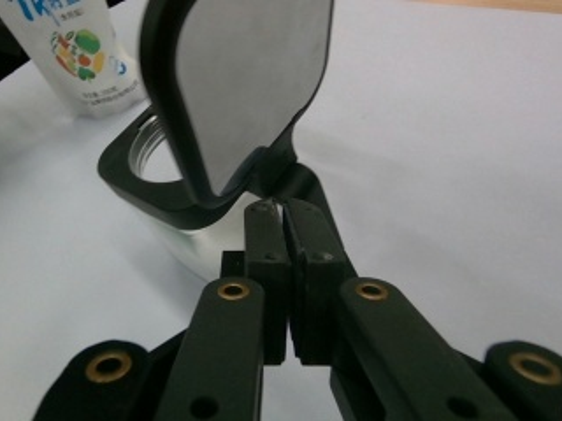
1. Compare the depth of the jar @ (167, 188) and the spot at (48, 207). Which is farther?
spot at (48, 207)
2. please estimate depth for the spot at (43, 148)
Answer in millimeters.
344
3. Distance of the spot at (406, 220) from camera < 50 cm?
yes
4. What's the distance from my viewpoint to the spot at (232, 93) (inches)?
3.1
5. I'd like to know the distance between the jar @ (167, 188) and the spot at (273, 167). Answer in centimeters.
4.5
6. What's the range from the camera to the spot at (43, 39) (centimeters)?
29.8
